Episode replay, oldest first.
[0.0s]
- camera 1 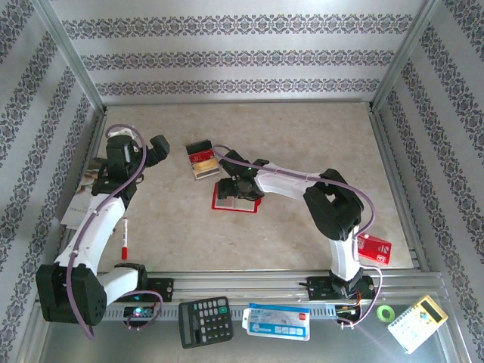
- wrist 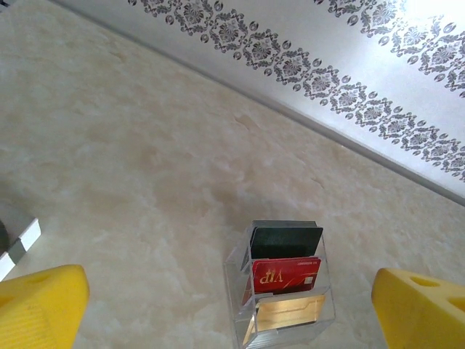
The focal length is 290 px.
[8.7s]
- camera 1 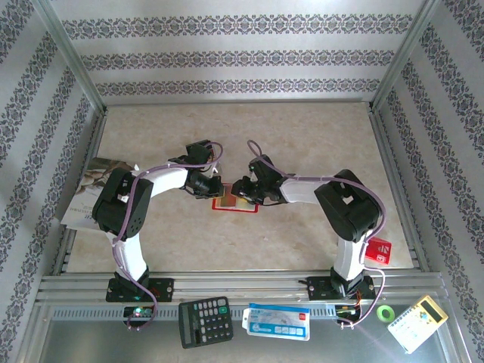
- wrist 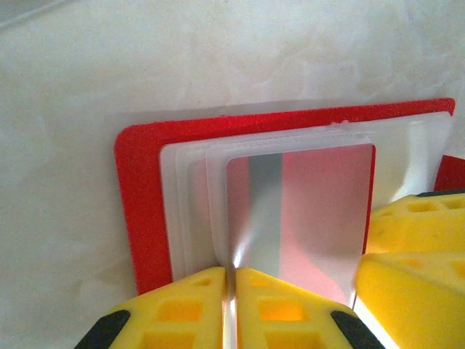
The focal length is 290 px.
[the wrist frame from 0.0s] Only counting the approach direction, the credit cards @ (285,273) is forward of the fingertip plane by 15.9 cm.
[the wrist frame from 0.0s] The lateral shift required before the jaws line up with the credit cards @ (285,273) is 5.9 cm to the right.
